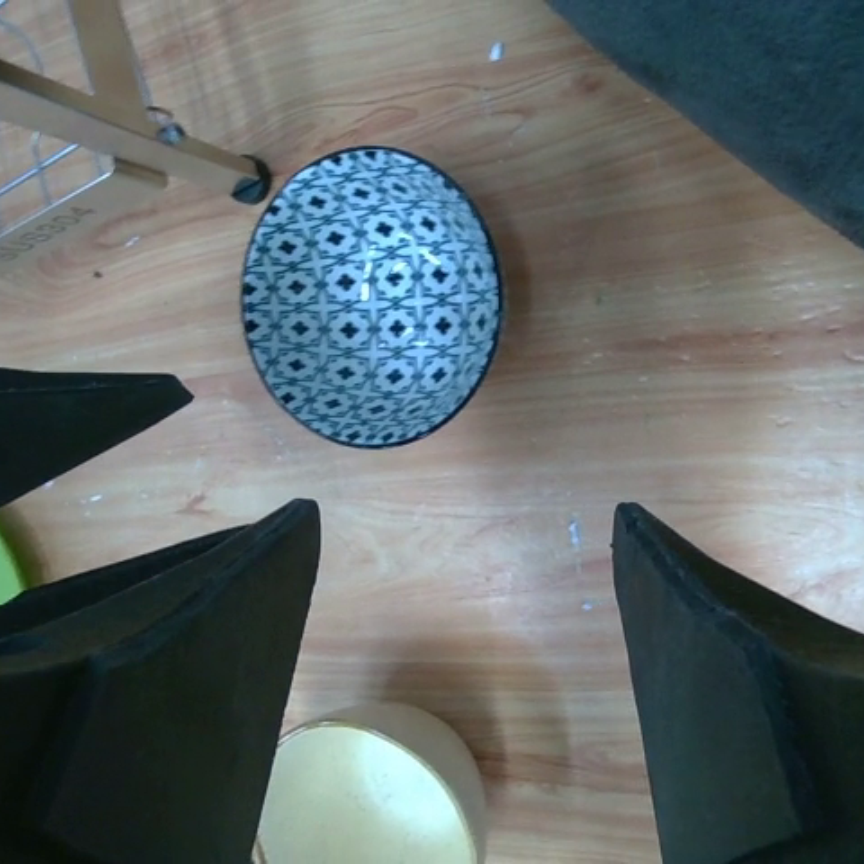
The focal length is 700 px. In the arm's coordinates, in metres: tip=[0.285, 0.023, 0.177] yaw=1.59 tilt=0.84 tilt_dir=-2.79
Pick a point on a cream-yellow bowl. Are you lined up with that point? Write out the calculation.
Cream-yellow bowl: at (377, 783)
Where the gripper would land if it went straight down: (610, 442)
Offset right in the image ≈ -0.085 m
Offset up in the image ≈ -0.141 m
Image right, in the arm's axes = (cos(yaw), sin(yaw)) = (cos(1.59), sin(1.59)) = (-0.019, 1.000)
Image up, in the arm's axes = (-sin(yaw), cos(yaw)) = (-1.000, -0.019)
Move = offset right * image right + offset up * image up = -0.085 * (-0.019, 1.000) + (-0.141) * (-1.000, -0.019) = (0.143, -0.082) m
Target = tip + move = (0.285, 0.023) + (0.143, -0.082) = (0.428, -0.059) m
Length of the move = sqrt(0.143^2 + (-0.082)^2) = 0.165 m
Lined up (within 0.02 m)? 0.165 >= 0.02, so no
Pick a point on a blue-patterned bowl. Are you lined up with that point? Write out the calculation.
Blue-patterned bowl: at (373, 283)
Where the gripper would land if it went straight down: (610, 442)
Offset right in the image ≈ -0.107 m
Offset up in the image ≈ 0.070 m
Image right, in the arm's axes = (cos(yaw), sin(yaw)) = (cos(1.59), sin(1.59)) = (-0.019, 1.000)
Image up, in the arm's axes = (-sin(yaw), cos(yaw)) = (-1.000, -0.019)
Move = offset right * image right + offset up * image up = -0.107 * (-0.019, 1.000) + 0.070 * (-1.000, -0.019) = (-0.068, -0.108) m
Target = tip + move = (0.285, 0.023) + (-0.068, -0.108) = (0.217, -0.085) m
Length of the move = sqrt((-0.068)^2 + (-0.108)^2) = 0.128 m
Lined up (within 0.02 m)? 0.128 >= 0.02, so no
